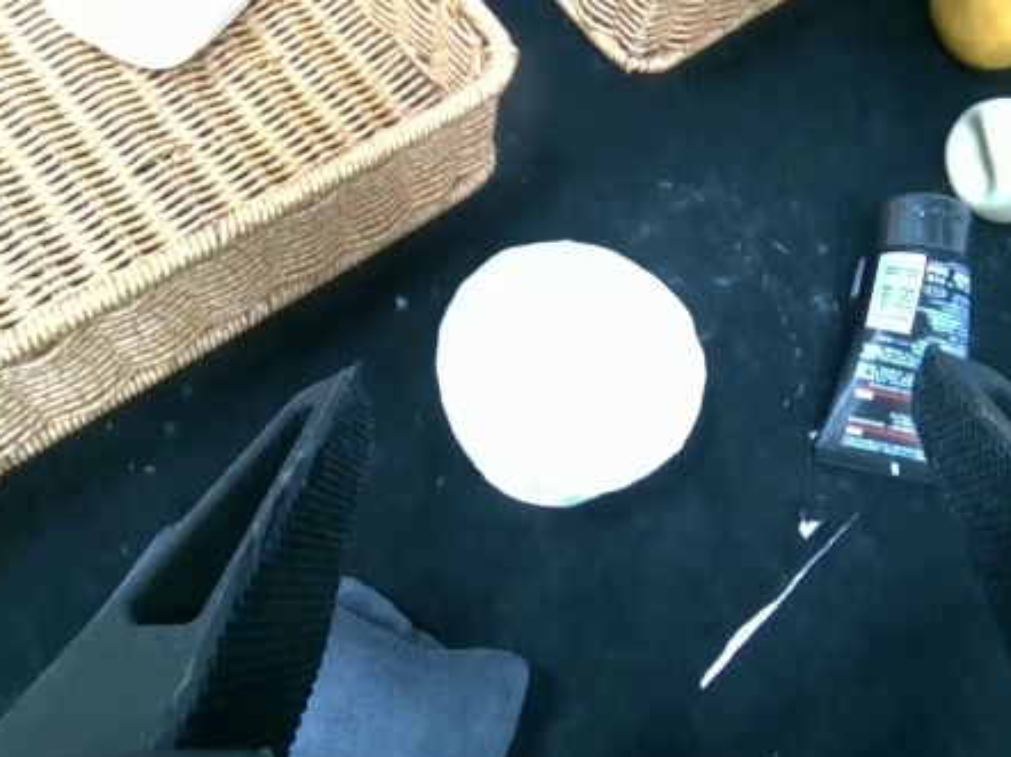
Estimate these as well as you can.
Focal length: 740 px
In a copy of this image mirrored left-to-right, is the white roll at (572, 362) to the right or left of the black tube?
right
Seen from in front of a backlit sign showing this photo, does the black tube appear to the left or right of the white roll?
right
